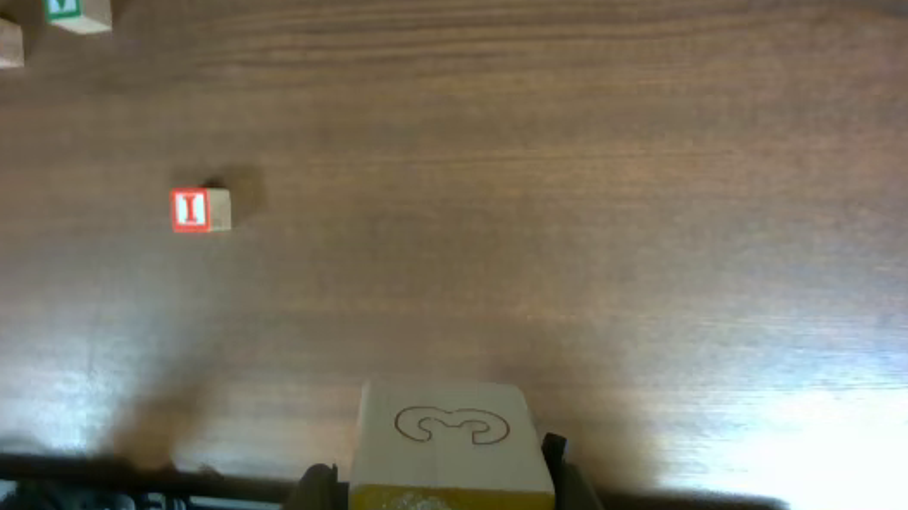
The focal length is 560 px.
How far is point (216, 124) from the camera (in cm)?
41.4
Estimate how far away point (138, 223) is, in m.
0.440
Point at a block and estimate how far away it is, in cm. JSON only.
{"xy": [454, 491], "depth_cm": 7.7}
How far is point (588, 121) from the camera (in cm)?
36.0
